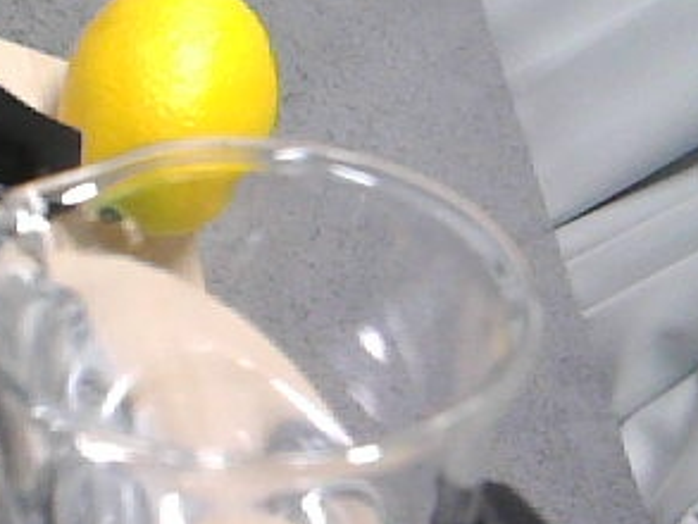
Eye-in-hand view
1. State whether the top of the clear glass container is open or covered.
The top of the clear glass container is open.
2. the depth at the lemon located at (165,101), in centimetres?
Roughly 32.4 centimetres.
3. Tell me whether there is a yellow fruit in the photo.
Yes, there is.
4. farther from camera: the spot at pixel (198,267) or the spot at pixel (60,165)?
The spot at pixel (60,165).
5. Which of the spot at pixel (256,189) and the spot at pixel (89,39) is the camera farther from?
The spot at pixel (89,39).
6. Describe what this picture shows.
A clear, open-topped glass container is seen up close on a speckled grey surface, with a yellow citrus fruit and a pale wood-coloured object behind it and white panels to the right.
